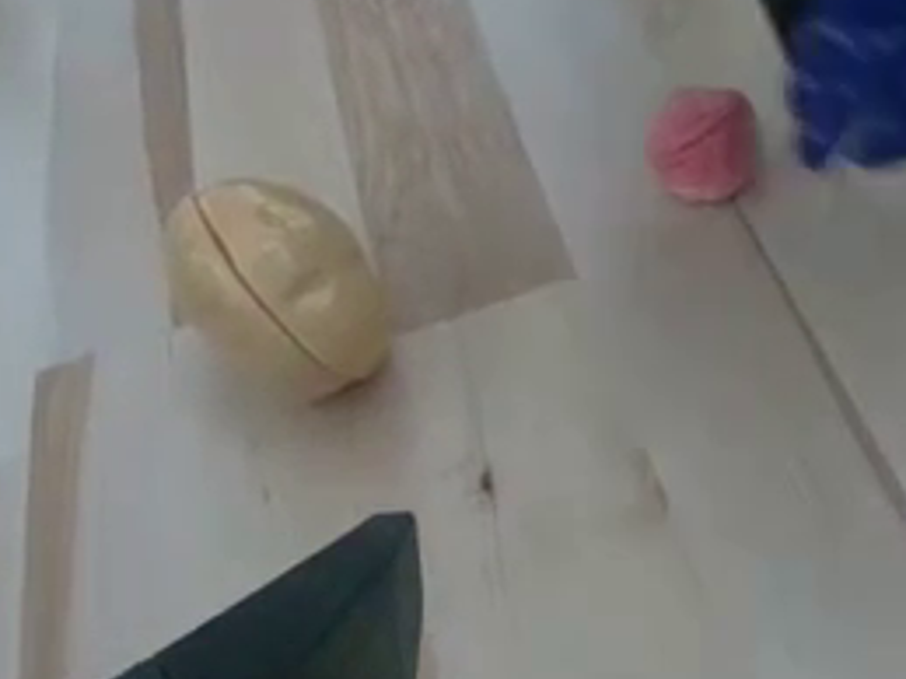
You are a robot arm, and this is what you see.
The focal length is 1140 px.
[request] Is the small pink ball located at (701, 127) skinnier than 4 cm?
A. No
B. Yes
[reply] B
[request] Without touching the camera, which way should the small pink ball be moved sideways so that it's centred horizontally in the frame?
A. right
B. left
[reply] B
